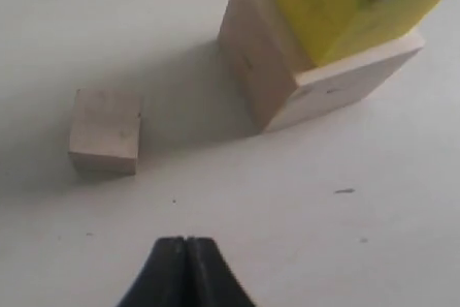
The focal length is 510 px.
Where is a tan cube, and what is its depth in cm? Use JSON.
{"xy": [288, 91], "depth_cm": 27.7}
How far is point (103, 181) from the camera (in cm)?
31.5
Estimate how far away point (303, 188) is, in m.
0.33
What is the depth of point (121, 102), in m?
0.29
